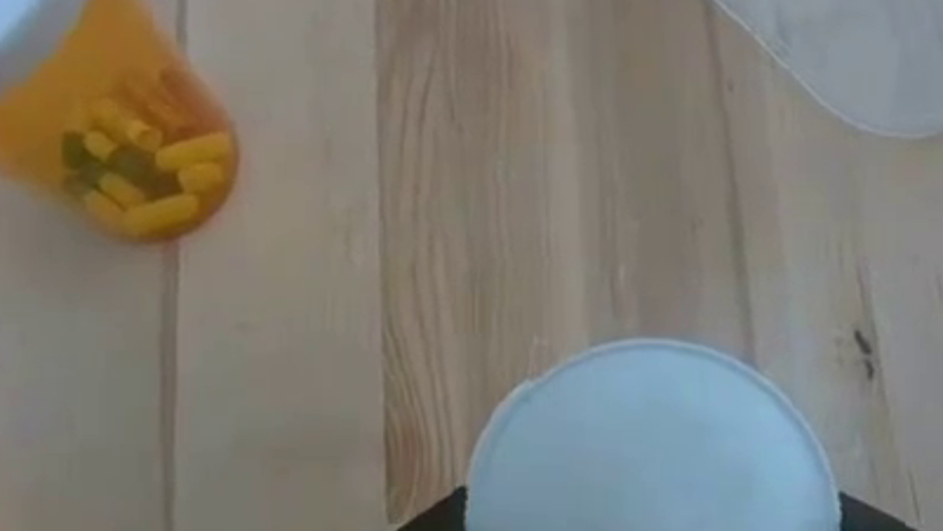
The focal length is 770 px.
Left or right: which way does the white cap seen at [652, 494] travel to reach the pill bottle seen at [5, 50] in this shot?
Left.

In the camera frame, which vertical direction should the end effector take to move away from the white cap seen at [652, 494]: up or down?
Down.

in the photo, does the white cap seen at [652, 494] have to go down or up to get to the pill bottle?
Up.

